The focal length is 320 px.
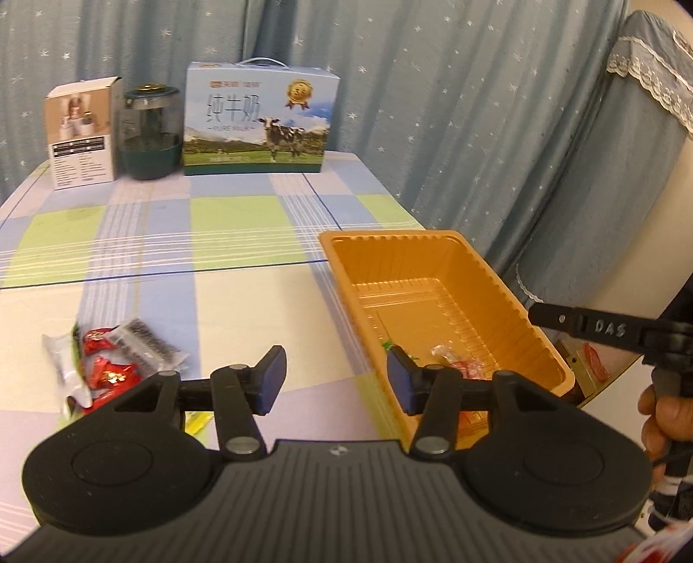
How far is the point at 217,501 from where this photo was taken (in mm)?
43

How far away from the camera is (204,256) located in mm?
394

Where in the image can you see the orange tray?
(347, 277)

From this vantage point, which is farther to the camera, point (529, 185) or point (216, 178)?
point (529, 185)

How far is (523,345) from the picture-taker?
0.331 meters

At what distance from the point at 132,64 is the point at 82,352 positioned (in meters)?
0.674

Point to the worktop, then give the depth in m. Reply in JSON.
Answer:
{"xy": [243, 303], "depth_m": 0.353}

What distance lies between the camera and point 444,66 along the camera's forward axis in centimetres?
75.9

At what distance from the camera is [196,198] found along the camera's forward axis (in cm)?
48.7

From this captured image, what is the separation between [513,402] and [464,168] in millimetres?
1168

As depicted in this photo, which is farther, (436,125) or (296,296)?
(436,125)

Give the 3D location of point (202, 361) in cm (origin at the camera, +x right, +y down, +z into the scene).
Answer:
(-13.1, 8.5, 28.7)

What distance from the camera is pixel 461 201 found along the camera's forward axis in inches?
45.64

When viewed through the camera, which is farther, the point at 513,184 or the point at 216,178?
the point at 513,184

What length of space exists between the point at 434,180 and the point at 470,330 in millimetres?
848

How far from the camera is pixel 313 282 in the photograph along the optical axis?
406 mm

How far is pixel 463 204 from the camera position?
1.160 metres

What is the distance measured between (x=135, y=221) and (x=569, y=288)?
1431 millimetres

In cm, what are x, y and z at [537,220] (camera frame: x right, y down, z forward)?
(91.3, -24.5, 126.3)
